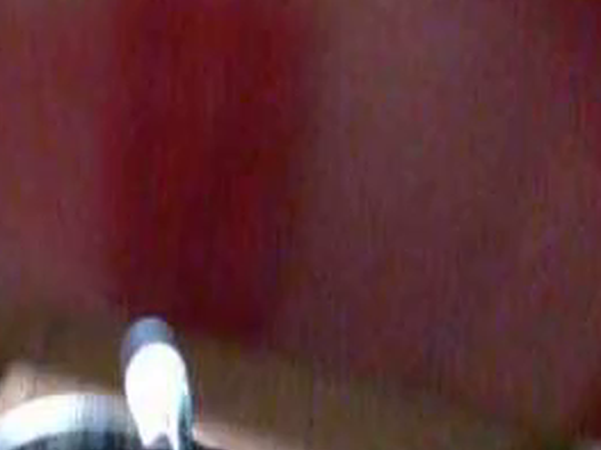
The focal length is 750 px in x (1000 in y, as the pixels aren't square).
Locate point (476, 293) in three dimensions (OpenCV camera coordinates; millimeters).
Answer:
(114, 35, 544)

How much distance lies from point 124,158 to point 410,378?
9.85 inches

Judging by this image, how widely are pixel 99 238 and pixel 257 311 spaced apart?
122 millimetres

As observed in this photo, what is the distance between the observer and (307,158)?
19.22 inches

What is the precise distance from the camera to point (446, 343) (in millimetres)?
567

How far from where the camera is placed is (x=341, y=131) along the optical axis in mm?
479

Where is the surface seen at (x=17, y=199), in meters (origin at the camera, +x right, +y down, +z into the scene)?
(-0.202, -0.014, 0.503)

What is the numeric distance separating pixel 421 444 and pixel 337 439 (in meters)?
0.088

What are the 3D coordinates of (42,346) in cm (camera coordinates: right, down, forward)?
(-28.6, 10.1, 78.8)

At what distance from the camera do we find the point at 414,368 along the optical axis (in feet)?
1.903

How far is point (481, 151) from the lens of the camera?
488 mm

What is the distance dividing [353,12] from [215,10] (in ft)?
0.255

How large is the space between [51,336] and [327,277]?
1.299 feet

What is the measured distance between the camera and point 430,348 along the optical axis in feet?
1.868

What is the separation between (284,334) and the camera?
0.566 meters

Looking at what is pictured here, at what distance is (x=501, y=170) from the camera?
49.4 centimetres

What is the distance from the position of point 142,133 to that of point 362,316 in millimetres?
189

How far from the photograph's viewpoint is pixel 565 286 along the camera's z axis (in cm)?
53.7
